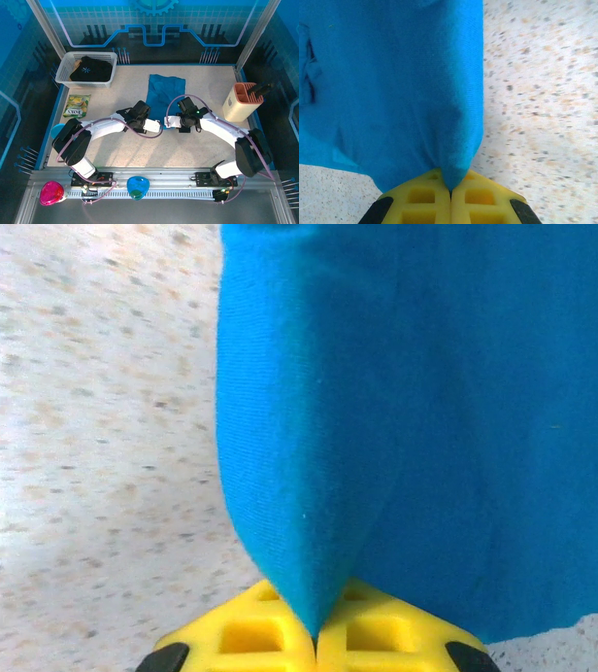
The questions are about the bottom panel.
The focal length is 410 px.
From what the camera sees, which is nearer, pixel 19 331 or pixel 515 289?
pixel 19 331

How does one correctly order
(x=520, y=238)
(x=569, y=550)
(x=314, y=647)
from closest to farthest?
(x=314, y=647)
(x=520, y=238)
(x=569, y=550)

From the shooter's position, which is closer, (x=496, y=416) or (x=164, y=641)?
(x=164, y=641)

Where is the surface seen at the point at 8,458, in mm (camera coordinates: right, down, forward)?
(-90, 3, 126)

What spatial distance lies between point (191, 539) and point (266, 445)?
0.086m

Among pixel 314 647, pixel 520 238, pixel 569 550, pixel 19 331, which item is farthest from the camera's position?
pixel 569 550

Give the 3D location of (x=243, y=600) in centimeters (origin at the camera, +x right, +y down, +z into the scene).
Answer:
(-1.1, 2.9, 7.8)

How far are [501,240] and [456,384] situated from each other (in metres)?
0.055

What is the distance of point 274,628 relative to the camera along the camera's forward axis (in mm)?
71

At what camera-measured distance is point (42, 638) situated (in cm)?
13.7

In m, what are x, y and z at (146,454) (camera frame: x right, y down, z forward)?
(-0.051, 0.002, 0.137)

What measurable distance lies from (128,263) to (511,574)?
0.192 meters

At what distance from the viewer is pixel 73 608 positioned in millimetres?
138

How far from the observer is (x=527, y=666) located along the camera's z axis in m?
0.203

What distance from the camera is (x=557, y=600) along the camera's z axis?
188 mm

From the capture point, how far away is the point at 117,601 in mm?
142

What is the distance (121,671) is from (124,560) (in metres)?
0.042

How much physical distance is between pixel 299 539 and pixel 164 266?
0.346ft

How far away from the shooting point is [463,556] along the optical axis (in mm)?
160

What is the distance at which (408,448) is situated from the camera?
0.460 feet

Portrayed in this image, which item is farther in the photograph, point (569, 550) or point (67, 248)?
point (569, 550)

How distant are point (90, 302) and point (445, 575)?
0.160 m

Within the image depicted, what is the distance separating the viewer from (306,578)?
7.1 centimetres
